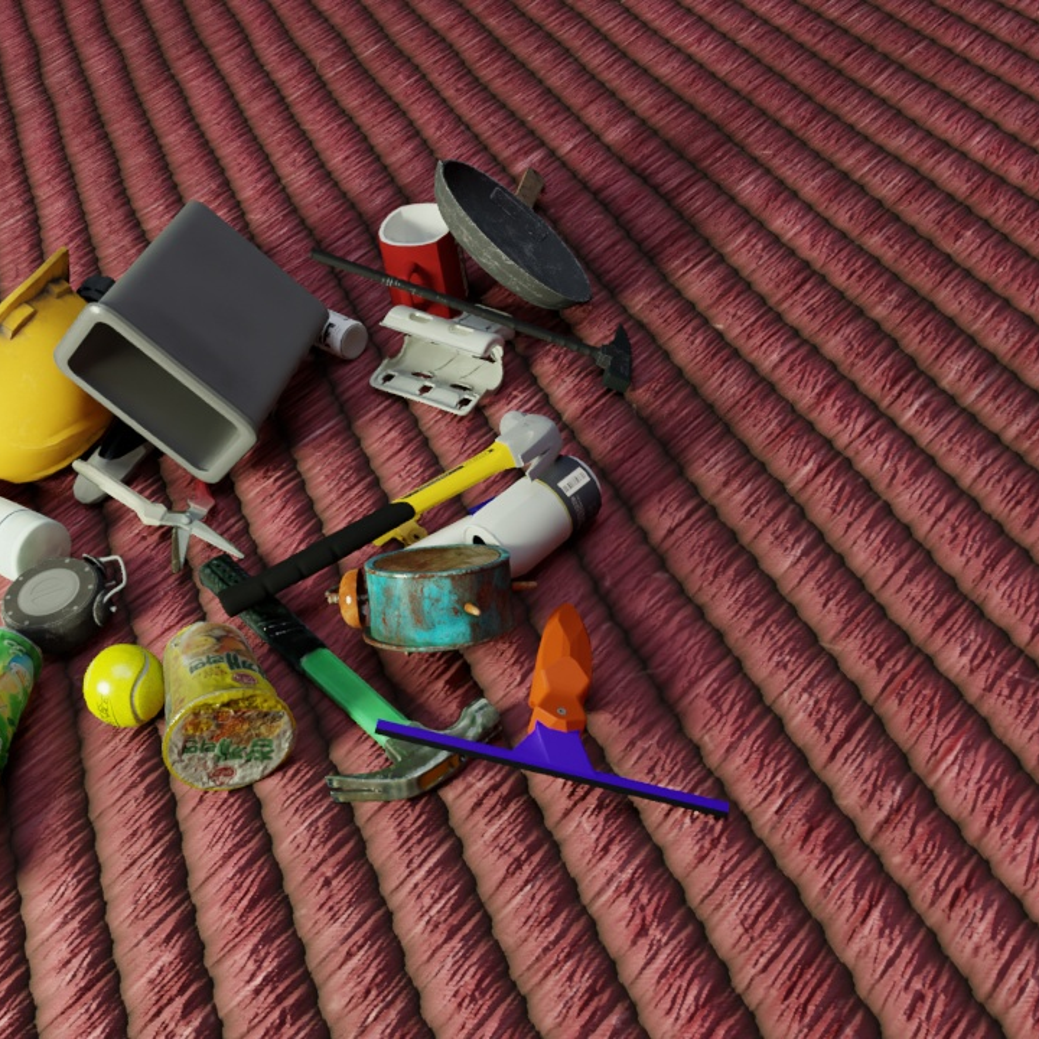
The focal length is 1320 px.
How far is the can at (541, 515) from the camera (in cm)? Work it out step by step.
Endpoints: (471, 542), (584, 462)
Real size ≈ 11.6 cm
Size in the image = √((584 − 471)² + (542 − 462)²) = 138 px
Distance = focal length × real size ÷ size in the image = 1320 × 11.6 ÷ 138 = 111.0 cm
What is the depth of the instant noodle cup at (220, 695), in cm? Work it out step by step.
Endpoints: (227, 624), (227, 790)
Real size ≈ 12.7 cm
Size in the image = 790 − 624 = 166 px
Distance = focal length × real size ÷ size in the image = 1320 × 12.7 ÷ 166 = 101.0 cm
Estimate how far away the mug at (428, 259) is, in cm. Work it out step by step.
Endpoints: (430, 202), (430, 313)
Real size ≈ 11.6 cm
Size in the image = 313 − 202 = 111 px
Distance = focal length × real size ÷ size in the image = 1320 × 11.6 ÷ 111 = 137.9 cm
